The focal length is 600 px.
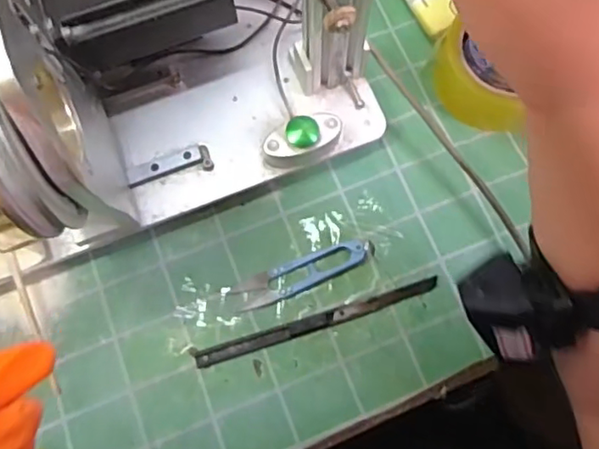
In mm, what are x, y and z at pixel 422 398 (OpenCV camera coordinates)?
(85, 119, 425)

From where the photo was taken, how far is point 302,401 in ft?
1.405

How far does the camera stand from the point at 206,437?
0.424 metres

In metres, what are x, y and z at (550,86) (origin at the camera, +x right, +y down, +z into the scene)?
(0.085, -0.047, 0.198)

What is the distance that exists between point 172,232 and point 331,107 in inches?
6.08

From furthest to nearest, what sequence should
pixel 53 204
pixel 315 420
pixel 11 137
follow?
pixel 315 420 → pixel 53 204 → pixel 11 137

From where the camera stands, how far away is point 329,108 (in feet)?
1.507

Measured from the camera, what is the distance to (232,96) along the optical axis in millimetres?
461

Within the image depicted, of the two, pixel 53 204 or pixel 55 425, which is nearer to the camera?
pixel 53 204

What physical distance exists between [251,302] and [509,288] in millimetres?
212

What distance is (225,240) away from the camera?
0.453 meters

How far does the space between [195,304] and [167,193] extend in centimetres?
8.3

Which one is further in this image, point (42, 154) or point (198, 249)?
point (198, 249)

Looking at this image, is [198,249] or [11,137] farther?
[198,249]

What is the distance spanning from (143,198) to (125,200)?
14 mm

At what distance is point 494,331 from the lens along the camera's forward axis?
293 millimetres

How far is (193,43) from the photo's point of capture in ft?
1.547

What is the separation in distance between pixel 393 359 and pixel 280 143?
0.173 metres

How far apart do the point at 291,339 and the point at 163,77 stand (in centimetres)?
22.0

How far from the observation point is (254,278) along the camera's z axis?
447mm

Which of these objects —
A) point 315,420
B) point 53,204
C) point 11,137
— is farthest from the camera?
point 315,420

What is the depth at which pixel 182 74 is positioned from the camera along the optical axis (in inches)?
18.28

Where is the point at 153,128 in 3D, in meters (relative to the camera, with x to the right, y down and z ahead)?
(-0.111, -0.074, 0.455)
